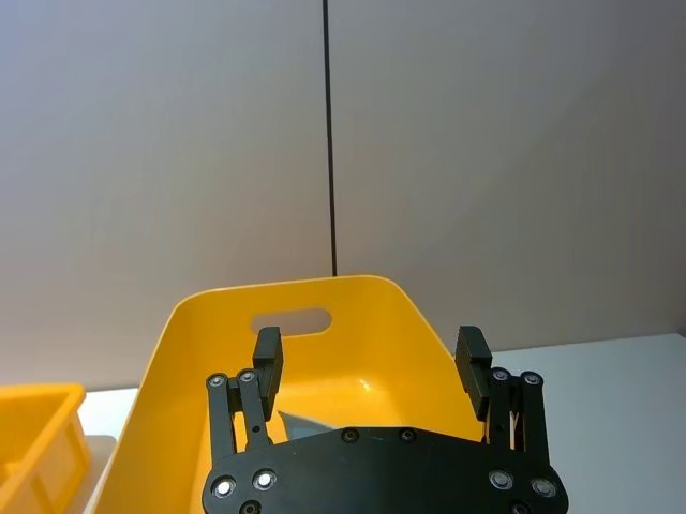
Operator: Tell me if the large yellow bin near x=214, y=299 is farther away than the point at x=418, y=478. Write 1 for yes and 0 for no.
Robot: 1
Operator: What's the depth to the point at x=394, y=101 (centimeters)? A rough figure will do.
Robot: ~37 centimeters
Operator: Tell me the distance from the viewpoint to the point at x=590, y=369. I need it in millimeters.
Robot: ~463 millimeters
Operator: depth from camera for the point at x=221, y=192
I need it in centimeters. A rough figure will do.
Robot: ~38 centimeters
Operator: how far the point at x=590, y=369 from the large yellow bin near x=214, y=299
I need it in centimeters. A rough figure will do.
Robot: ~41 centimeters
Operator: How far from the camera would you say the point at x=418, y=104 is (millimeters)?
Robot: ~371 millimeters
